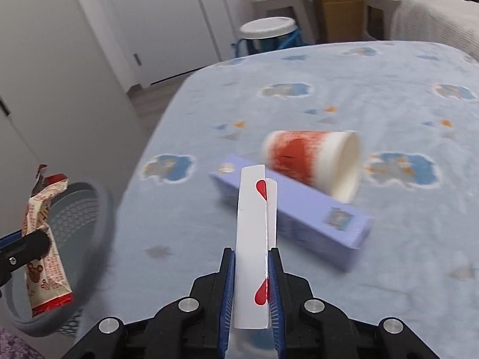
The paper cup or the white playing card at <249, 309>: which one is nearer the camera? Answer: the white playing card
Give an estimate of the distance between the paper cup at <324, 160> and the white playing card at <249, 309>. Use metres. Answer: about 0.131 m
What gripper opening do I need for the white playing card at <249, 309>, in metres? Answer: about 0.015 m
